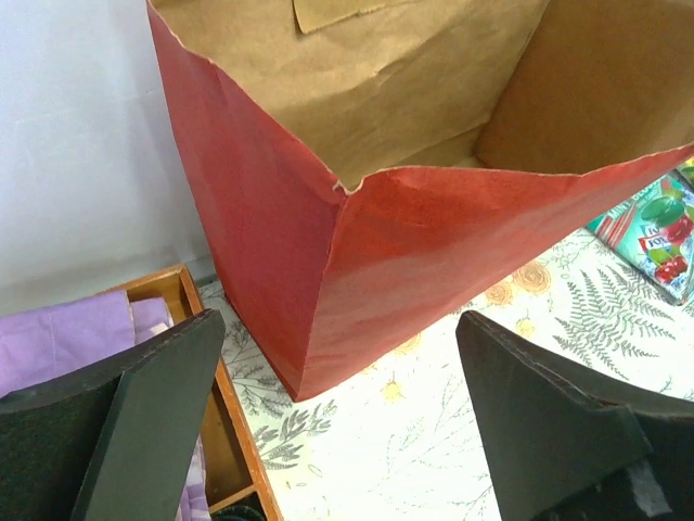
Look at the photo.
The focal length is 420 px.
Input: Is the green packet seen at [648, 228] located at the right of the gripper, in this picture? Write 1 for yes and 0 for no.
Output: 1
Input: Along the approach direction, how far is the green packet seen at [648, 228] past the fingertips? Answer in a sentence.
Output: Moving straight along its axis, the tool tip reaches the level of the green packet seen at [648, 228] after 21.9 centimeters.
